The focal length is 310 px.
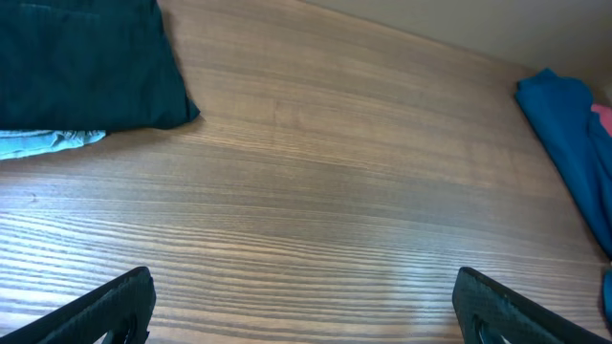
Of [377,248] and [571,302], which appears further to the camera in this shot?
[571,302]

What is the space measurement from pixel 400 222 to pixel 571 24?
0.65 meters

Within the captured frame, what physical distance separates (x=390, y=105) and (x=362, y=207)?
22.4cm

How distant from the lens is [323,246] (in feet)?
1.32

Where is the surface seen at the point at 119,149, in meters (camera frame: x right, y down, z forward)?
(-0.231, -0.029, 0.381)

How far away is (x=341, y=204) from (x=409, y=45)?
43.8 cm

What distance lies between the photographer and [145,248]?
33.9 cm

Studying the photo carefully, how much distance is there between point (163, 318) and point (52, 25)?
1.150 ft

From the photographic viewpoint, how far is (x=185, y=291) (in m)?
0.33

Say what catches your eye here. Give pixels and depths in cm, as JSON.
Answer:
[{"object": "black garment", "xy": [91, 76], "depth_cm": 34.3}]

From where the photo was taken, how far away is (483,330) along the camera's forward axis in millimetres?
82

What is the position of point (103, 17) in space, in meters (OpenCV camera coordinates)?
(-0.254, -0.195, 0.385)

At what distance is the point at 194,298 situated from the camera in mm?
332

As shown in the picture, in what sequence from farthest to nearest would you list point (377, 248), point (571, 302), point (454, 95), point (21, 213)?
point (454, 95) → point (571, 302) → point (377, 248) → point (21, 213)

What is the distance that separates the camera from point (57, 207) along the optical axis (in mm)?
331

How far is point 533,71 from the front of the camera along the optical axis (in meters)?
0.80

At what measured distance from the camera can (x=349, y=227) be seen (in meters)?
0.43

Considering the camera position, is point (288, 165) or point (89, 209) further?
point (288, 165)
